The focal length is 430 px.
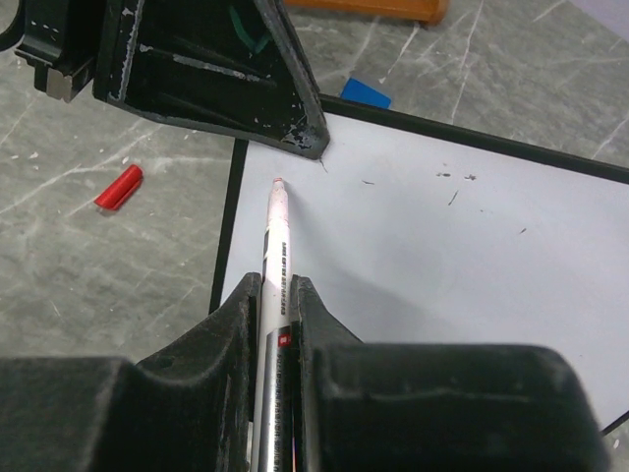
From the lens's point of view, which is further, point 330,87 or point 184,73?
point 330,87

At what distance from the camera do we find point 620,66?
1.633 ft

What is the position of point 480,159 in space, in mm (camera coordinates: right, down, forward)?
(73, -34, 191)

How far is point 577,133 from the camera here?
1.493ft

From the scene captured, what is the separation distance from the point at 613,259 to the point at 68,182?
357 millimetres

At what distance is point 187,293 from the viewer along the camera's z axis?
31.9cm

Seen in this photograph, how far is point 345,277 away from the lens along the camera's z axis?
0.793 feet

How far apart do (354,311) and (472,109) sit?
27.7cm

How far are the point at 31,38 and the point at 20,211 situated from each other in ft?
0.781

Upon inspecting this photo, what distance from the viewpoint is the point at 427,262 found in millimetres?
230

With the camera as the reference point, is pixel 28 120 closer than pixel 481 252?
No

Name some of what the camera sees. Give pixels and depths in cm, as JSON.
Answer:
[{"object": "black-framed white rectangular whiteboard", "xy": [462, 265], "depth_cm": 22.9}, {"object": "white-barrelled marker pen", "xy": [275, 231], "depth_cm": 15.6}]

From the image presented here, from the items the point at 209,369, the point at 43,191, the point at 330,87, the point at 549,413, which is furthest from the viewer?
the point at 330,87

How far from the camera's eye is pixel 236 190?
0.203m

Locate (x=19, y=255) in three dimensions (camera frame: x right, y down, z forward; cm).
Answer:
(-21.4, 1.4, 29.8)

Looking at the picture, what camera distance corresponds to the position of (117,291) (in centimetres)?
30.8

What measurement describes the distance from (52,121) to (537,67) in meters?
0.478

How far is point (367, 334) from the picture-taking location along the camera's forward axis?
268 mm
